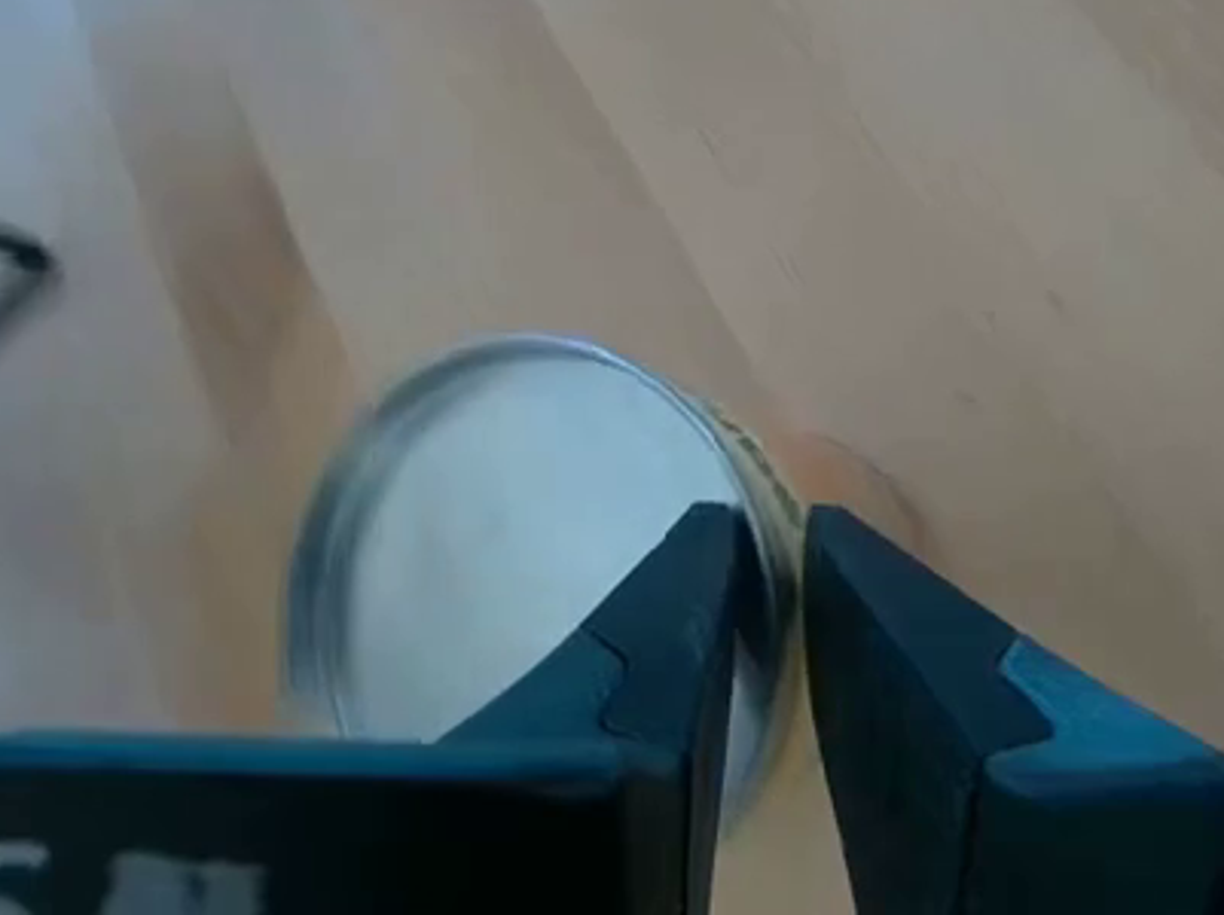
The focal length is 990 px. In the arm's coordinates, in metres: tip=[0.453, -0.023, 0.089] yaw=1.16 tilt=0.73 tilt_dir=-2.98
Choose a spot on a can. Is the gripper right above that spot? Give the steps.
Can: at (520, 471)
Spot straight below the gripper: (937, 579)
Error right in the image ≈ -0.032 m
Error up in the image ≈ 0.010 m
Image right, in the arm's axes = (cos(yaw), sin(yaw)) = (cos(1.16), sin(1.16)) = (0.399, 0.917)
Image up, in the arm's axes = (-sin(yaw), cos(yaw)) = (-0.917, 0.399)
Move = error right * image right + error up * image up = -0.032 * (0.399, 0.917) + 0.010 * (-0.917, 0.399) = (-0.022, -0.025) m
New position = tip + move = (0.453, -0.023) + (-0.022, -0.025) = (0.431, -0.048) m
Length of the move = sqrt((-0.022)^2 + (-0.025)^2) = 0.033 m
Lined up (within 0.02 m)? 0.033 >= 0.02, so no
